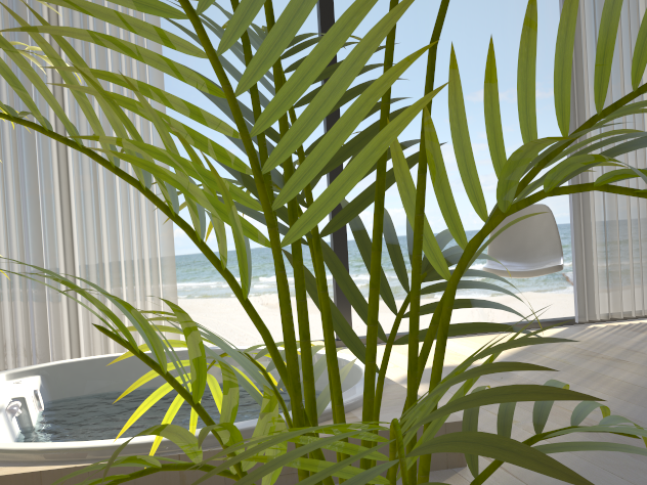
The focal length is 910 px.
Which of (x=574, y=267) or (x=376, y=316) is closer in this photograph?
(x=376, y=316)

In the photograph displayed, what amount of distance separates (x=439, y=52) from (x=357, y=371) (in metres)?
12.5

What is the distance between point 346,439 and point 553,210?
48.1ft

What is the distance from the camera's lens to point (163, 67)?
26.0 inches

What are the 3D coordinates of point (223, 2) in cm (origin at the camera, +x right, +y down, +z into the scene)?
(-162, -390, 1466)

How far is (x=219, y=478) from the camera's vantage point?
2.28m

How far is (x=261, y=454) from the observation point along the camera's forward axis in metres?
0.72

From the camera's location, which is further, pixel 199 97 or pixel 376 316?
pixel 199 97

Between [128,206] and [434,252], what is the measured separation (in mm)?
3550

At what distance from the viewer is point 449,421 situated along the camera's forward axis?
2.44 metres

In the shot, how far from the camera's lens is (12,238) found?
4.13 meters

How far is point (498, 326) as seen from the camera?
0.98m

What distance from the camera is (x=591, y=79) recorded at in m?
4.80

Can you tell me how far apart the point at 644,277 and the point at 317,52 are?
182 inches

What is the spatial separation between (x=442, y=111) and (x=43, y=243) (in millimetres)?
11556

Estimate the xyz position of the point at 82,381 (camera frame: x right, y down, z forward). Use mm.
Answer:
(-972, 559, 3656)

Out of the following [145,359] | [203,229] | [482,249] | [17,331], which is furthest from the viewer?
[17,331]

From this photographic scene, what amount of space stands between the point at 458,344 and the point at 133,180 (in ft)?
12.6

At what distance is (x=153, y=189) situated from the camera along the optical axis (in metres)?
4.24

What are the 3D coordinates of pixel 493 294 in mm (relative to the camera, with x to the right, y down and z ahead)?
(2841, 860, 15125)

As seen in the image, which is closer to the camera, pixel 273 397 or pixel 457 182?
pixel 273 397

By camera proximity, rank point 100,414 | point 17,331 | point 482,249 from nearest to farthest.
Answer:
point 482,249 → point 100,414 → point 17,331

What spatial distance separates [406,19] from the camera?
1497 centimetres
